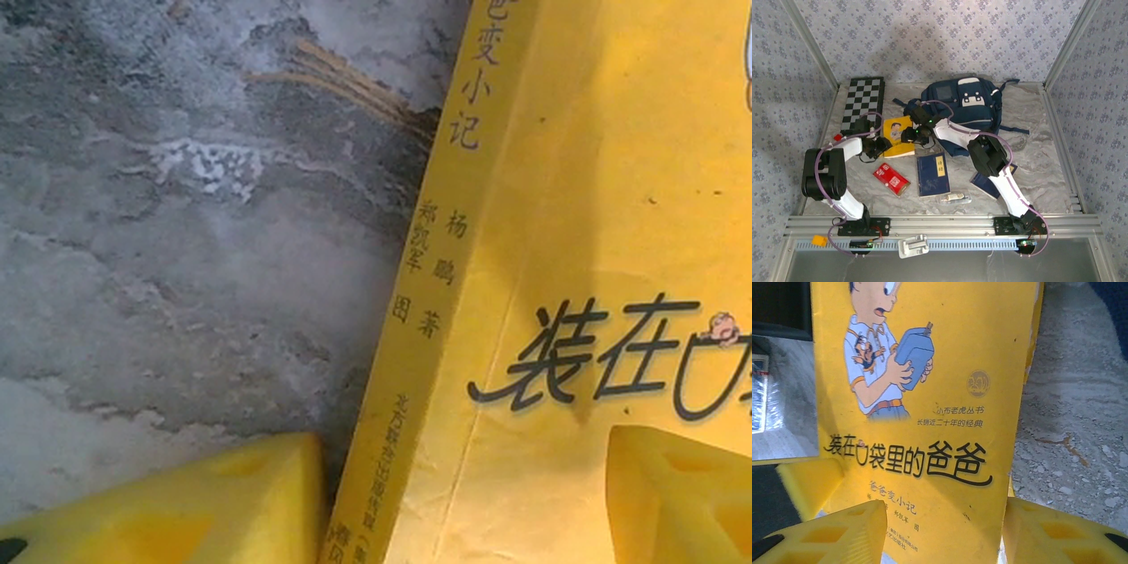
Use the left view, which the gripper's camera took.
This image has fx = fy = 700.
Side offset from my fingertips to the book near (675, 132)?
0.03 meters right
